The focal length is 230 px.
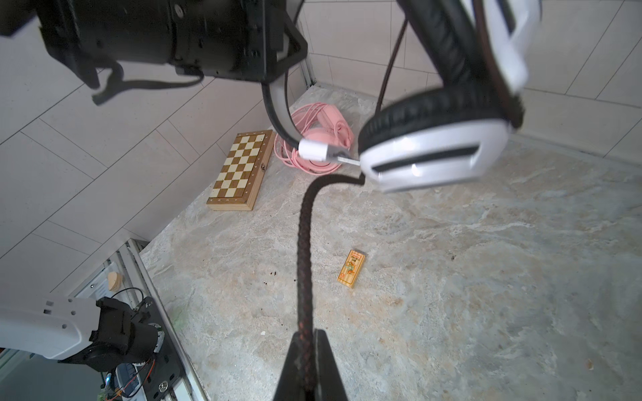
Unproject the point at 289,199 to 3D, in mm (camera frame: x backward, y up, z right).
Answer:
(-539, 36, -47)

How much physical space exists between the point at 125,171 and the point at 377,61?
68.4cm

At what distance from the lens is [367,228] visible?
17.54 inches

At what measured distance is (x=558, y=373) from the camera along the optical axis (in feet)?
0.913

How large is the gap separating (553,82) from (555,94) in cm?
2.0

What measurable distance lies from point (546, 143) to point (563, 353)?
1.143ft

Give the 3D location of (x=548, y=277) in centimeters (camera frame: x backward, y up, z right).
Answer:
(-32.7, -8.3, 34.7)

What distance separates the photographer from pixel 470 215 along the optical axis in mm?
399

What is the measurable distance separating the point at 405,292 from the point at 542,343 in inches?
6.71

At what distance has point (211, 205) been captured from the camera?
56.9 centimetres

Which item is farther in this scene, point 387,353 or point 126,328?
point 126,328

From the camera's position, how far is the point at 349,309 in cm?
38.3

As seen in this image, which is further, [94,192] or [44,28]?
[94,192]

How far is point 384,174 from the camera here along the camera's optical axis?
0.160 meters

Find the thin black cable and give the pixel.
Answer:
[305,250]

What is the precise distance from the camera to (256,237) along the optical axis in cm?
51.5

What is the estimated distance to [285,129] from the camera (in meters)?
0.227
